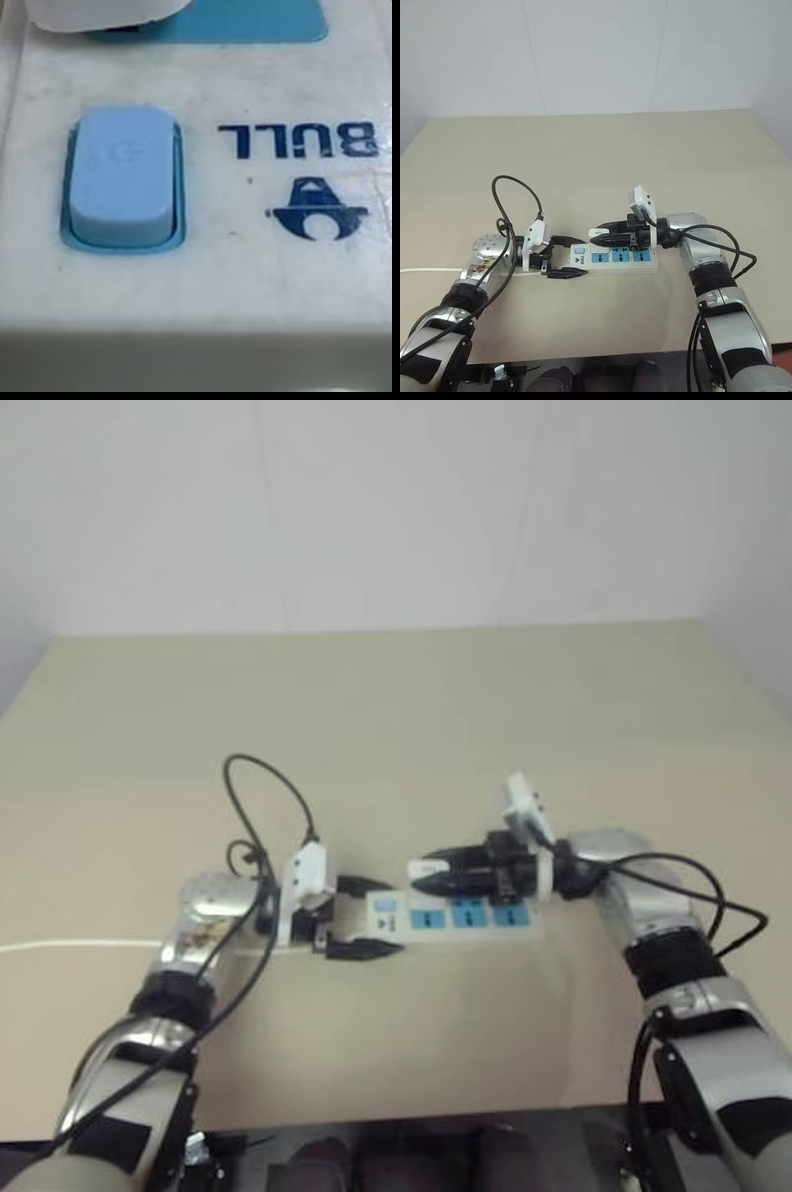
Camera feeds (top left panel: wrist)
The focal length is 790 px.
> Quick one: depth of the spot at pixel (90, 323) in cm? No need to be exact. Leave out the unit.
7
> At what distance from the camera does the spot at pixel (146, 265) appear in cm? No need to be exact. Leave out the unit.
8
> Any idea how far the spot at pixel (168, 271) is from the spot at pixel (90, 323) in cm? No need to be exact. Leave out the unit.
1
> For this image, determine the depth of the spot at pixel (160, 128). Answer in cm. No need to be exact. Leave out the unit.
9
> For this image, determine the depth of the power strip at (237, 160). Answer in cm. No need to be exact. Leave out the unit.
9
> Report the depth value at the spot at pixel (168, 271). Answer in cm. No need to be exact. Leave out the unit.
8
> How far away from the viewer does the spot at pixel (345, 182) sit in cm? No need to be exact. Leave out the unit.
9
